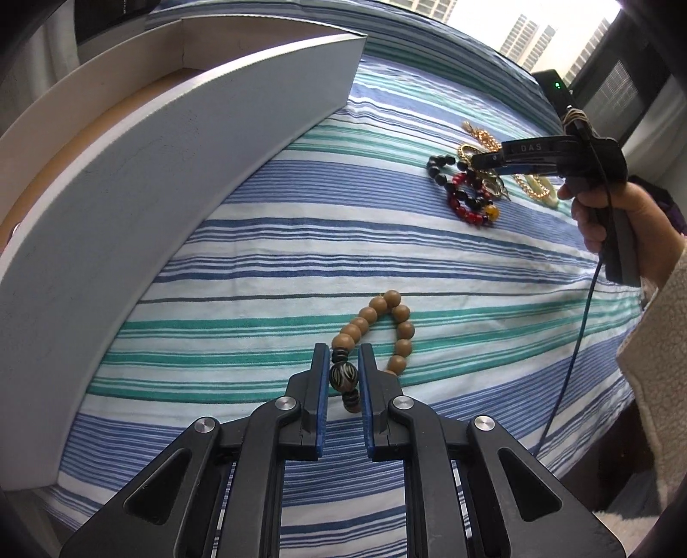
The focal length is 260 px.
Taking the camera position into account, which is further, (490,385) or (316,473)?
(490,385)

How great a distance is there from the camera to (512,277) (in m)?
0.220

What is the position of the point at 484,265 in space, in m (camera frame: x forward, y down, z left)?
(0.216, -0.017, -0.131)

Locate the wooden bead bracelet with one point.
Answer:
(378,331)

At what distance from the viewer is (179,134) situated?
100 millimetres

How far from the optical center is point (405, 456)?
64 mm

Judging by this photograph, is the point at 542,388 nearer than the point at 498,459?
No

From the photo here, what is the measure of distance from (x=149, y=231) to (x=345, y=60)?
0.234 meters

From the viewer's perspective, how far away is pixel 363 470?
128mm

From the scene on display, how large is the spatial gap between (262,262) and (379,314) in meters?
0.083

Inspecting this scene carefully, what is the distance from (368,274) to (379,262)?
1.4 centimetres

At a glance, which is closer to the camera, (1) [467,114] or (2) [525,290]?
(2) [525,290]

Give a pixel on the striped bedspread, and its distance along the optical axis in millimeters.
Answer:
(301,241), 182 millimeters

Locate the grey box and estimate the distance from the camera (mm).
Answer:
(172, 193), 123 mm

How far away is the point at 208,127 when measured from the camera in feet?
0.382

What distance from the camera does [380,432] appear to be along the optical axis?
6.8 centimetres

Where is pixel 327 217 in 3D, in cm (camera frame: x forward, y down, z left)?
(19.5, -5.0, 1.0)

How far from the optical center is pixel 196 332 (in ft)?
0.459

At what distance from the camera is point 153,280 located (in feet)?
0.475

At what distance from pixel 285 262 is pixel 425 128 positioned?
27.6cm
